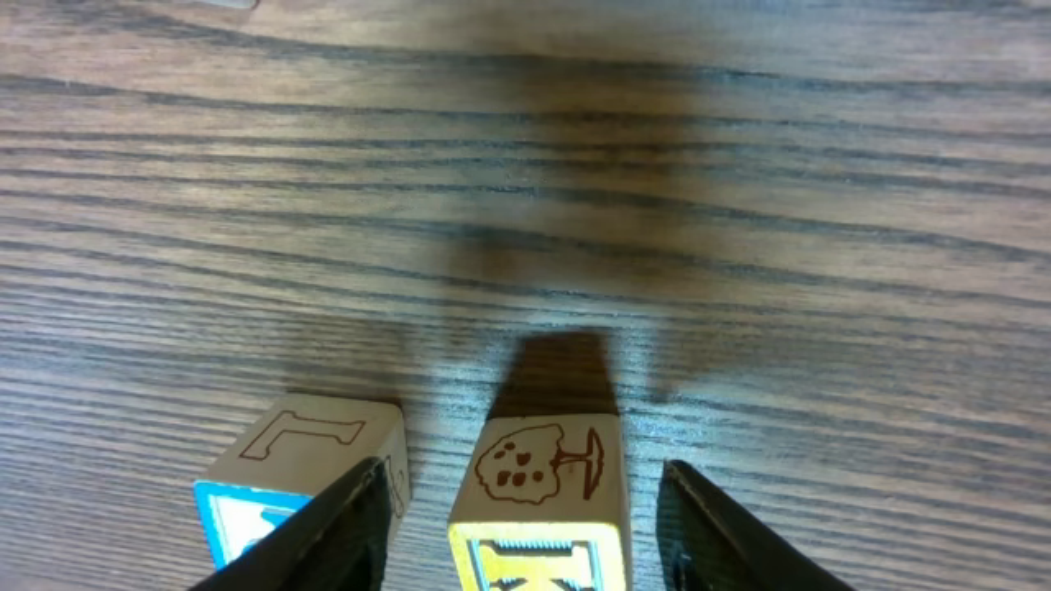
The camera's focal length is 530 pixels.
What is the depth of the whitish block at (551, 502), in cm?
9.3
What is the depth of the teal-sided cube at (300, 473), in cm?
10.1
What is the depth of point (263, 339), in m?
0.120
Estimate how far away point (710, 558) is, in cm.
7.0
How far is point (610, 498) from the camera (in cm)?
9.0
